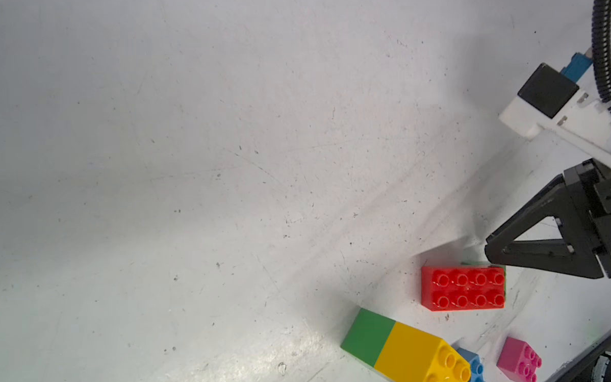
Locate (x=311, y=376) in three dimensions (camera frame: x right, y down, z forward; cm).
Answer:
(0.5, 12.0, 22.9)

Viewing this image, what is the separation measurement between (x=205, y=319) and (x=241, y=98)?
126 mm

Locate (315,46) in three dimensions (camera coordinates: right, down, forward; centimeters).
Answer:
(0.8, -9.2, 24.4)

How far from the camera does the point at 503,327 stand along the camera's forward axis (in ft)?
1.093

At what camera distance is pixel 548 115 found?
246 mm

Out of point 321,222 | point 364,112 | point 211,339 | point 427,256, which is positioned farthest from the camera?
point 427,256

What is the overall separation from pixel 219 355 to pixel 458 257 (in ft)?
0.724

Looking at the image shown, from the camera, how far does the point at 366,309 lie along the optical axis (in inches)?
10.00

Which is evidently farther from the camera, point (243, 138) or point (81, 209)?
point (243, 138)

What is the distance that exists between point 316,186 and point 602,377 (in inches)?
17.34

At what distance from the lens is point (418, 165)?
28.7 cm

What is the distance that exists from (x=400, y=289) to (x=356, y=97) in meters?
0.145

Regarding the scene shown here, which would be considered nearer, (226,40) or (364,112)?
(226,40)

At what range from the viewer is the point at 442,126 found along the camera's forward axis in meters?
0.303

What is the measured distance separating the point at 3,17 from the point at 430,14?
286 mm

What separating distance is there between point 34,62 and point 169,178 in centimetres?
7.6

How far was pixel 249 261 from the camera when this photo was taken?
21.3cm

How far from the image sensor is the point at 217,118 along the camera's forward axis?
20.9 cm

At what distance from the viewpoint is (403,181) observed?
0.911 ft

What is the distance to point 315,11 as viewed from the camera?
245 mm

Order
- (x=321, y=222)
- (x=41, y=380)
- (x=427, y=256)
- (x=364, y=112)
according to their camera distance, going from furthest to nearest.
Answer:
(x=427, y=256) > (x=364, y=112) > (x=321, y=222) > (x=41, y=380)

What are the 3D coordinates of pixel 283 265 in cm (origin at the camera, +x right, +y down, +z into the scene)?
(-1.3, 4.7, 22.4)

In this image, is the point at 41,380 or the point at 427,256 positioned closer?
the point at 41,380
